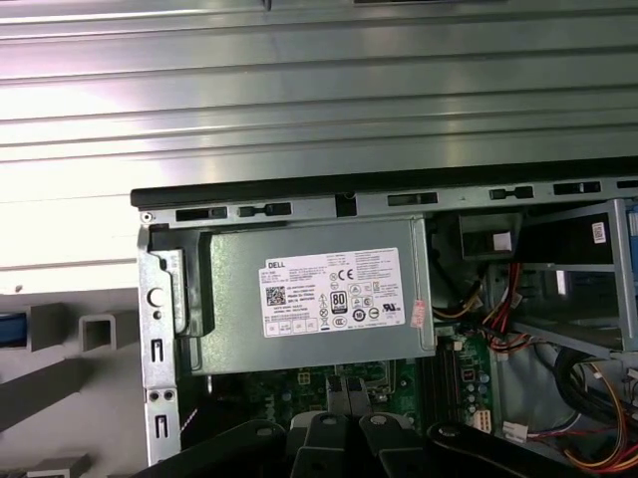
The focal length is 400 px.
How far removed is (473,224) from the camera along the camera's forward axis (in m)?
0.223

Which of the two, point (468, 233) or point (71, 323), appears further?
point (71, 323)

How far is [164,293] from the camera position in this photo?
0.655ft

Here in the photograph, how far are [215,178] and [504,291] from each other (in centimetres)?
28.8

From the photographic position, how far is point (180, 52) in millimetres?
382

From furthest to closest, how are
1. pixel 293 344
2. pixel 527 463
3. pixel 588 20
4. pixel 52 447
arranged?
1. pixel 588 20
2. pixel 52 447
3. pixel 293 344
4. pixel 527 463

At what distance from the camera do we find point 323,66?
1.264 ft

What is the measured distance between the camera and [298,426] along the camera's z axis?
107mm

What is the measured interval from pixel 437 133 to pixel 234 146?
0.648 ft

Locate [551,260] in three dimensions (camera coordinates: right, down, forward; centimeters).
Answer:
(16.8, 1.2, 28.3)

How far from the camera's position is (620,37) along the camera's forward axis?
0.396 m

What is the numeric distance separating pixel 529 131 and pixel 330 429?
388 millimetres

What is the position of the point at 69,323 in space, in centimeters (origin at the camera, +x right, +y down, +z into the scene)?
(-23.2, 7.3, 36.2)

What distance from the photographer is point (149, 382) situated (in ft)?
0.645

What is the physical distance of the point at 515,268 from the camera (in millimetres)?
319

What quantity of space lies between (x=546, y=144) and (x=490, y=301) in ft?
0.555

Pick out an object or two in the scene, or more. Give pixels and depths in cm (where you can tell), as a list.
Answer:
- disk (8, 330)
- grey holder (101, 330): 34.0 cm
